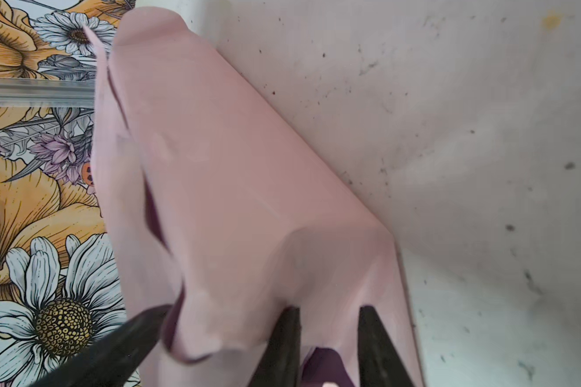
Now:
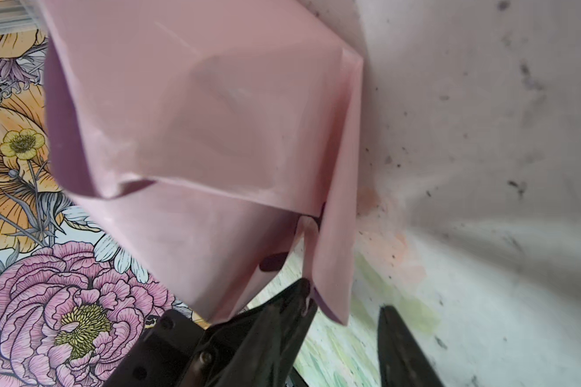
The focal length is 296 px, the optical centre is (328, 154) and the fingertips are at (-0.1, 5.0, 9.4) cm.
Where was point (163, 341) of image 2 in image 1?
out of view
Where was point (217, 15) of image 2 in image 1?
[291, 191]
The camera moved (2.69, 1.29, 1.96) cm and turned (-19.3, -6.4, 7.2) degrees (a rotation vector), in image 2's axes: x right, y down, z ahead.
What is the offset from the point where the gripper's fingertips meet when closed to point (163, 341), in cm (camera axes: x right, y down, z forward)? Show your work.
In image 1: out of view, so can't triangulate
Depth ≈ 15.6 cm
Right of the camera ≈ -8.7 cm
Down from the camera ≈ 9.2 cm
From the fingertips = (right, down, depth) − fingertips = (-8.7, 9.2, 15.6) − (-0.1, 5.0, 9.4) = (-8.6, 4.2, 6.2) cm
Between the fingers? no
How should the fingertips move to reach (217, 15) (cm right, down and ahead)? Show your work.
In image 1: (291, 191)
Lens distortion: small
Without the rotation = (291, 191) rotated by (19.3, 6.4, -7.2) degrees = (323, 93)
Parallax in x = 323 − 217 = 106 px
Pixels from centre = 323 − 328 = -5 px
Depth = (focal length × move right − pixels from centre × move ahead) / parallax = (296 × 2.69 − (-5) × 1.96) / 106 = (796.24 − (-9.8)) / 106 = 806.04 / 106 = 7.6 cm
Right of the camera ≈ -2.9 cm
Down from the camera ≈ -3.4 cm
From the fingertips = (right, down, depth) − fingertips = (-2.9, -3.4, 7.6) − (-0.1, 5.0, 9.4) = (-2.8, -8.4, -1.8) cm
Between the fingers? no
